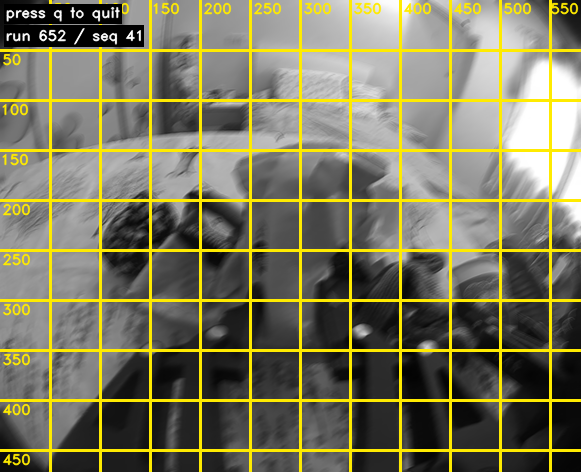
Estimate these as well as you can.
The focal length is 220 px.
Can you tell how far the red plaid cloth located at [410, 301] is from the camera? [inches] I'd estimate 4 in.
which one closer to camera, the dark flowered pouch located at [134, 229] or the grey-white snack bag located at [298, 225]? Closer: the grey-white snack bag
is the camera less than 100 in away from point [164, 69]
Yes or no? Yes
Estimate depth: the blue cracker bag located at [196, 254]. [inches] Somewhere near 5 in.
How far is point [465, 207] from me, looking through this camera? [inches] 37 in.
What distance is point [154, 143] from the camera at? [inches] Roughly 13 in from the viewpoint.
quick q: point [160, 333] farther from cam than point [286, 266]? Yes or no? Yes
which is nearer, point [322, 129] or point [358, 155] Point [358, 155] is closer to the camera.
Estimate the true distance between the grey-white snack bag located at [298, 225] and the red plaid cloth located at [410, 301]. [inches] Looks like 3 in.
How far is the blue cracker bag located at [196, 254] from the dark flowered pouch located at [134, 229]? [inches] Somewhere around 2 in.
